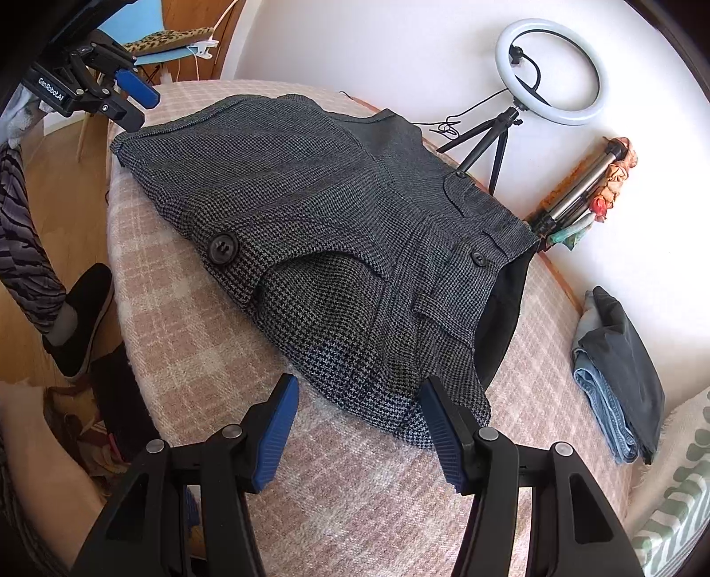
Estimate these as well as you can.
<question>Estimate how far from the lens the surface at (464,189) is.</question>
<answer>It's about 35.9 centimetres away.</answer>
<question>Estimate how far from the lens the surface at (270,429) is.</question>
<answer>It's about 7.6 centimetres away.</answer>
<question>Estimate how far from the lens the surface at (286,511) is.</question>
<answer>It's about 9.6 centimetres away.</answer>
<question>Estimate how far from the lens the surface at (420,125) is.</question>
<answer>It's about 57.8 centimetres away.</answer>
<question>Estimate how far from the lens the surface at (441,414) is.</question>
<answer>It's about 8.6 centimetres away.</answer>
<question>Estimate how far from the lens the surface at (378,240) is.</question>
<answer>It's about 20.1 centimetres away.</answer>
